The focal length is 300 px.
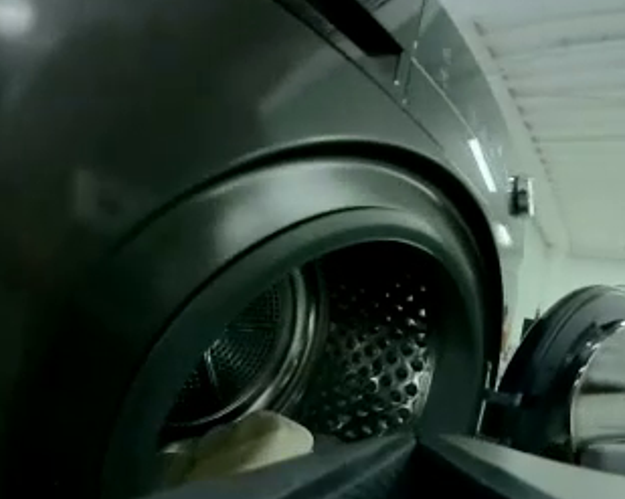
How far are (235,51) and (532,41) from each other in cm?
252.1

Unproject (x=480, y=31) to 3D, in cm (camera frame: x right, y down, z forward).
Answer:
(106.2, -161.4, 174.5)

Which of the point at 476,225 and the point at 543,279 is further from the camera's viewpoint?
the point at 543,279

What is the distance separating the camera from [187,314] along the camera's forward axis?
0.121m

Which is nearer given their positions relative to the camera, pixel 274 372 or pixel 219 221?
pixel 219 221

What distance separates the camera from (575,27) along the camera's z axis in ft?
4.222

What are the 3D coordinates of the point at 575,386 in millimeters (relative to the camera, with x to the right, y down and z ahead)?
(334, 179, 274)

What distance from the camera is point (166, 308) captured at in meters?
0.117

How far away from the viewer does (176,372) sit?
11.8cm

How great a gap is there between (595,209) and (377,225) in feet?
15.615

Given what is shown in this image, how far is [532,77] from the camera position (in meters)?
1.866

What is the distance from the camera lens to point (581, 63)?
1490 mm

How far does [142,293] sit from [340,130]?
0.351ft

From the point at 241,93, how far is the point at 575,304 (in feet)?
1.565

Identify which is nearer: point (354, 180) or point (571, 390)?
point (354, 180)

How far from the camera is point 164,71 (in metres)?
0.099

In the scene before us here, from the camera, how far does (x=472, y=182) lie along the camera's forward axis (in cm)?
22.7

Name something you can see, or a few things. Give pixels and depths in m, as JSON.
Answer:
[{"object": "open drum", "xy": [352, 350], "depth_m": 0.578}]
